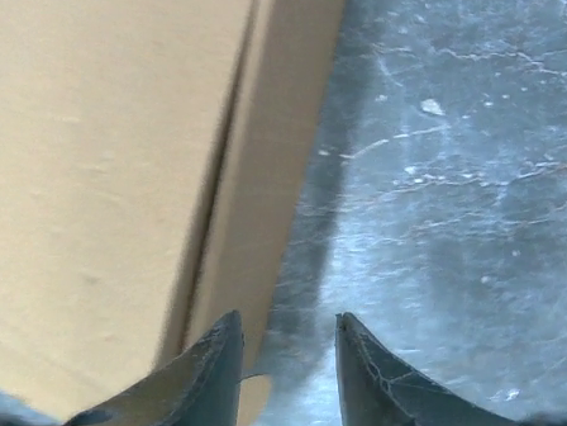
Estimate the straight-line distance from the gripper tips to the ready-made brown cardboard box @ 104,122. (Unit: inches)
4.1 in.
